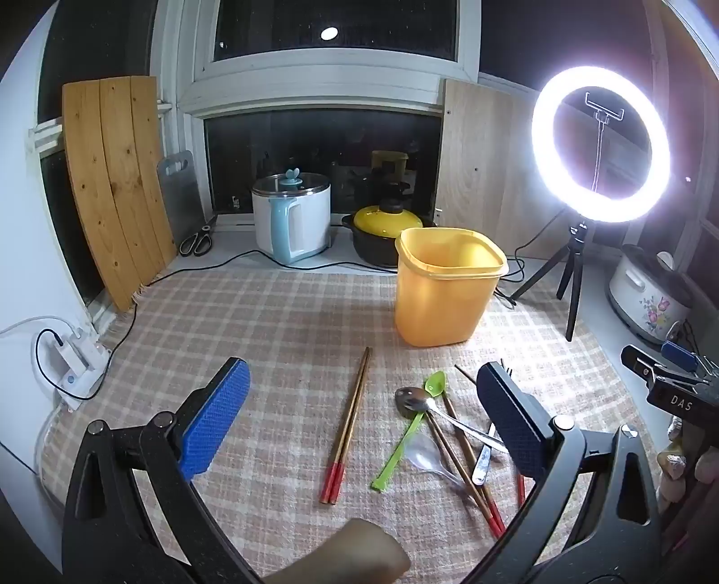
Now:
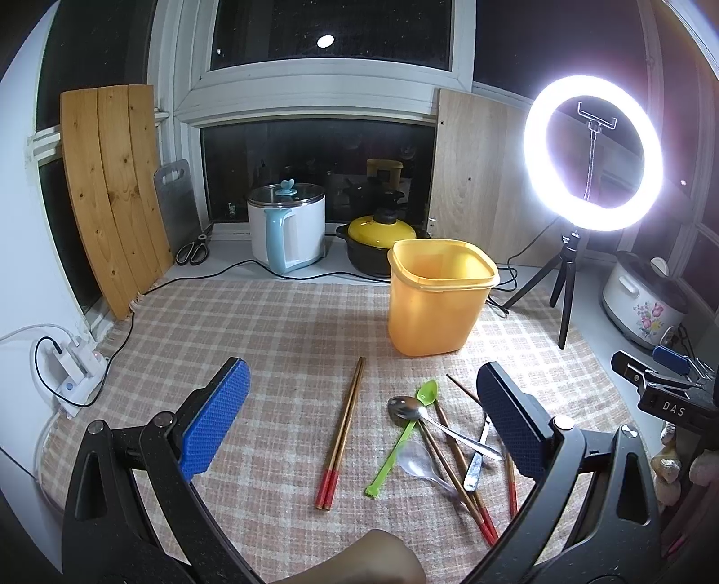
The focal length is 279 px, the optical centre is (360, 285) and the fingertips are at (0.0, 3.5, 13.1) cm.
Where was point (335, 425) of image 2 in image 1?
[341, 417]
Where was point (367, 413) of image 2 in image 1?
[374, 404]
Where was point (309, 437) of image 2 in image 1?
[315, 429]
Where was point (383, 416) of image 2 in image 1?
[390, 407]
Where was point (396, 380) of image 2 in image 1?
[403, 371]
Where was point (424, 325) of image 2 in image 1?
[431, 314]
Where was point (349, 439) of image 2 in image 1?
[355, 431]
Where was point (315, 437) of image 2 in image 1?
[321, 429]
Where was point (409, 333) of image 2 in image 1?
[416, 323]
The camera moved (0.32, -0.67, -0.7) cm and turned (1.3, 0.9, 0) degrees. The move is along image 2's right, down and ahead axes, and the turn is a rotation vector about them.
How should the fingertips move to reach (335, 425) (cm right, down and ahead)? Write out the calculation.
In image 1: (341, 417)
Lens distortion: small
Corrected for the turn = (341, 417) rotated by (-1.3, -0.9, 0) degrees = (336, 425)
Disparity in x = 336 - 335 = 1 px, too small to triangulate
Estimated depth ≈ 30.0 cm
Right of the camera ≈ -3.0 cm
Down from the camera ≈ 16.6 cm
Offset = (right, down, depth) - fingertips = (-3.0, 16.6, 30.0) - (0.0, 3.5, 13.1) = (-3.0, 13.1, 16.9) cm
Between the fingers? no
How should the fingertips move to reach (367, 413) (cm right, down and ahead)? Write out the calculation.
In image 1: (374, 404)
Lens distortion: small
Corrected for the turn = (374, 404) rotated by (-1.3, -0.9, 0) degrees = (370, 411)
Disparity in x = 370 - 367 = 3 px, too small to triangulate
Estimated depth ≈ 31.8 cm
Right of the camera ≈ 0.9 cm
Down from the camera ≈ 15.7 cm
Offset = (right, down, depth) - fingertips = (0.9, 15.7, 31.8) - (0.0, 3.5, 13.1) = (0.9, 12.2, 18.7) cm
Between the fingers? no
